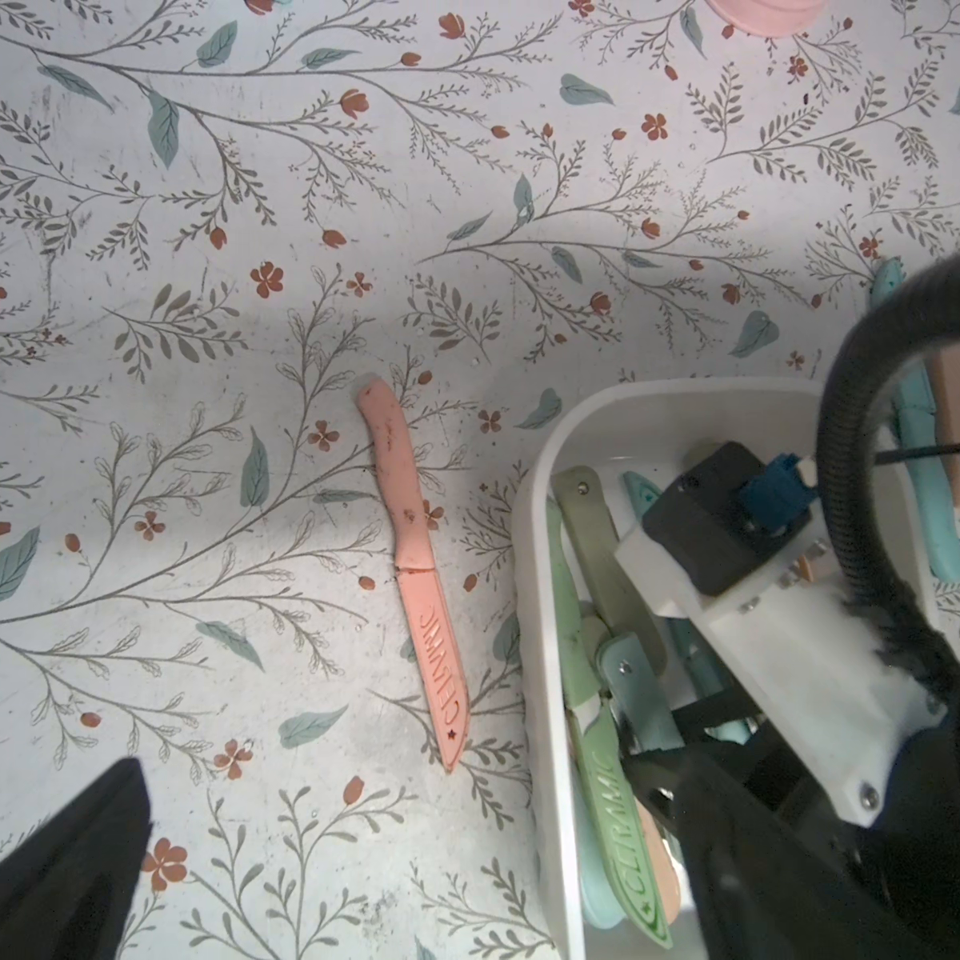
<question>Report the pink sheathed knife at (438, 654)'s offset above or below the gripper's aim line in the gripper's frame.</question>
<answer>It's 3.6 inches down in the gripper's frame.</answer>
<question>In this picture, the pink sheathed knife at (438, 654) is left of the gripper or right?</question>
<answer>My answer: right.</answer>
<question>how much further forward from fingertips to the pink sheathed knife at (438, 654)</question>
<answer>Around 4.9 inches to go.</answer>
